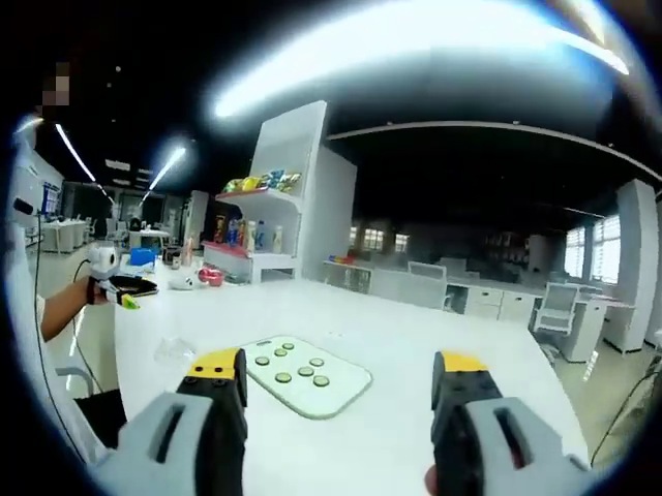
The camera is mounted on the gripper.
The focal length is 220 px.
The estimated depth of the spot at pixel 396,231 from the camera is 4.07 metres.
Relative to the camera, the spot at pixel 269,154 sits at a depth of 1.60 metres.
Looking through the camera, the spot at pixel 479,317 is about 0.89 metres away.
